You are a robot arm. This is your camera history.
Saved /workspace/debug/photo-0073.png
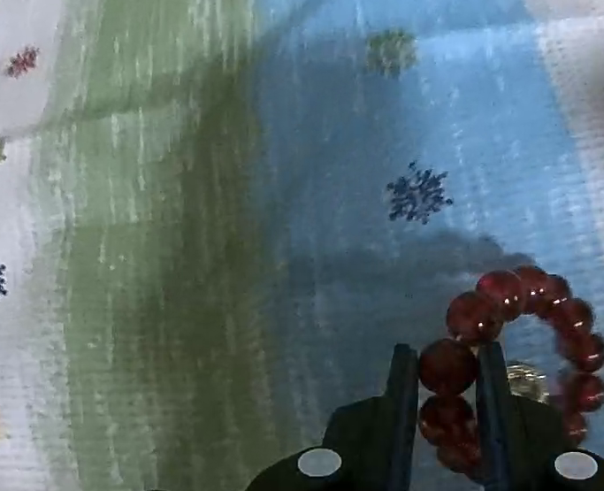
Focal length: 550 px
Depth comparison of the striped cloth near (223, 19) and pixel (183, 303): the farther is the striped cloth near (223, 19).
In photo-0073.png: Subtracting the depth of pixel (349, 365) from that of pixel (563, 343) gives -28 mm.
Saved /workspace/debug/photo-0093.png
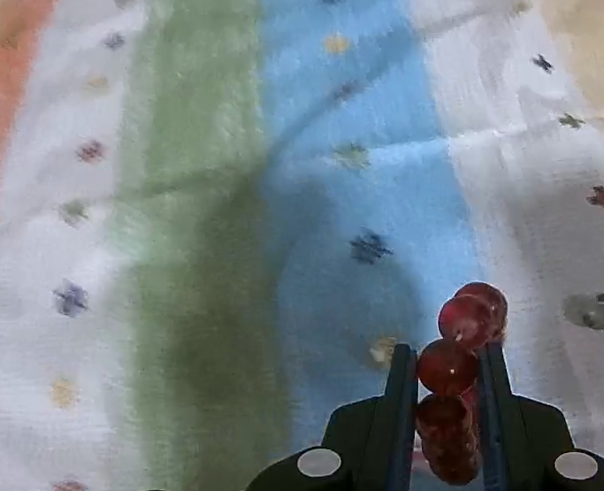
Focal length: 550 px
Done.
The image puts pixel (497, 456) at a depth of 81 mm.
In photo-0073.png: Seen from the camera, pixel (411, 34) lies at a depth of 200 mm.
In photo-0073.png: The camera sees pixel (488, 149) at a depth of 181 mm.
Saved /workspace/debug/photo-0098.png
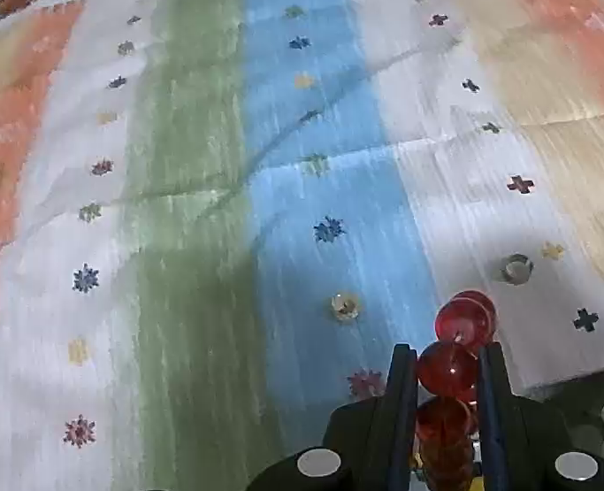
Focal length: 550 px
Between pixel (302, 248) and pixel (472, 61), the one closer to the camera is pixel (302, 248).
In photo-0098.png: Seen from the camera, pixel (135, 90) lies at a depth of 503 mm.
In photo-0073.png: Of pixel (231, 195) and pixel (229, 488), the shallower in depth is pixel (229, 488).
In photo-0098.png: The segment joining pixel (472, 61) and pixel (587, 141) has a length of 134 mm.
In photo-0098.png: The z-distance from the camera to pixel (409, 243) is 360 mm.
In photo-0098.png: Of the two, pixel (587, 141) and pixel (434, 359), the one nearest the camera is pixel (434, 359).
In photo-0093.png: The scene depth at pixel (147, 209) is 335 mm.
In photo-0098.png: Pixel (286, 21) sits 535 mm from the camera.
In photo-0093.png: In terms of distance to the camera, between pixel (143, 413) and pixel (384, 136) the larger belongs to pixel (384, 136).
